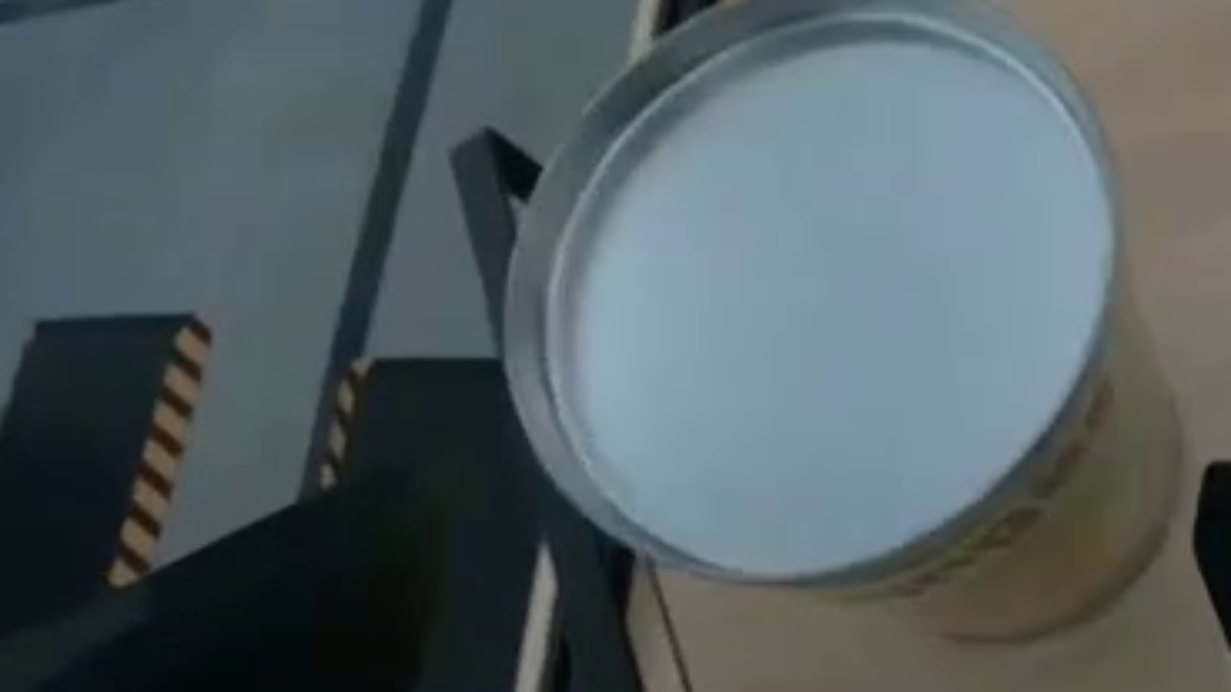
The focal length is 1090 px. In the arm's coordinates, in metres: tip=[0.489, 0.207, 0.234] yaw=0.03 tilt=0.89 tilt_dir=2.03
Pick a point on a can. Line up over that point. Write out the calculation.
Can: at (837, 319)
Where the gripper would land: (850, 517)
Offset right in the picture ≈ 0.001 m
Offset up in the picture ≈ 0.020 m
Picture right, in the arm's axes = (cos(yaw), sin(yaw)) = (cos(0.03), sin(0.03)) = (1.000, 0.030)
Picture up, in the arm's axes = (-sin(yaw), cos(yaw)) = (-0.030, 1.000)
Move = offset right * picture right + offset up * picture up = 0.001 * (1.000, 0.030) + 0.020 * (-0.030, 1.000) = (0.000, 0.020) m
Target = tip + move = (0.489, 0.207) + (0.000, 0.020) = (0.489, 0.227) m
Length of the move = sqrt(0.000^2 + 0.020^2) = 0.02000 m
Lined up to begin with (within 0.02 m)? 0.02000 >= 0.02, so no
